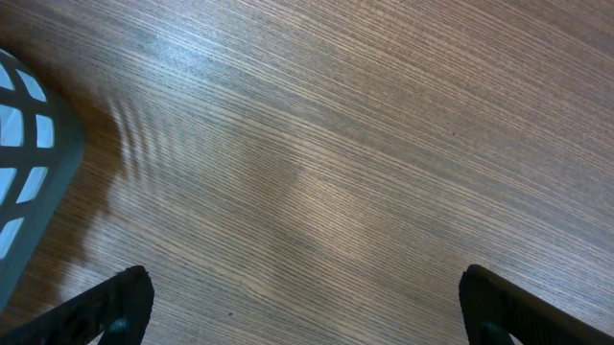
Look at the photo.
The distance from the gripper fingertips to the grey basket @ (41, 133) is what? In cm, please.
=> 16.5 centimetres
